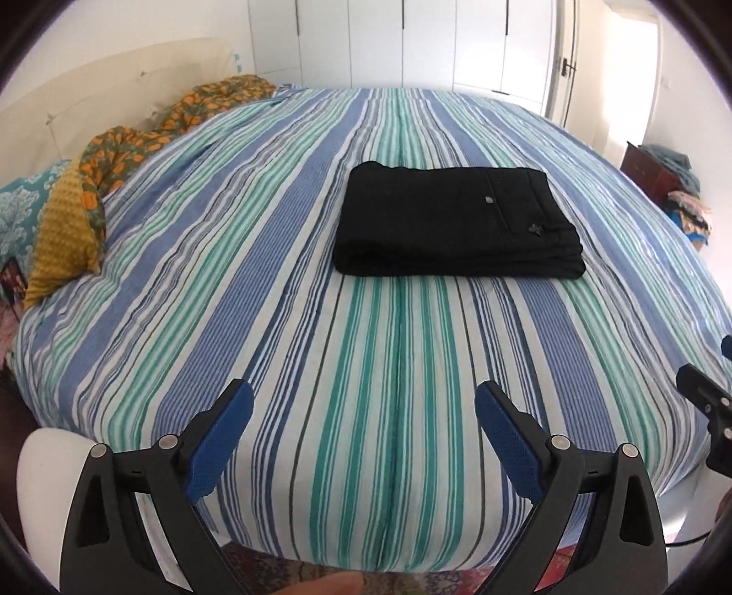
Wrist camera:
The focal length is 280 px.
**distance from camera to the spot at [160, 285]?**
0.278 m

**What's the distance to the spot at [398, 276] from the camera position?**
0.271 m

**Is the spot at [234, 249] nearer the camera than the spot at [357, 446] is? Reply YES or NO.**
NO

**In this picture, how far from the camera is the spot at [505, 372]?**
0.200 m

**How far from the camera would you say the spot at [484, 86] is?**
1.557 m

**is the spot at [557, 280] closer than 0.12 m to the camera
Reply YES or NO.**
NO

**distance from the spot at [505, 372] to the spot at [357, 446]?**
0.127 m

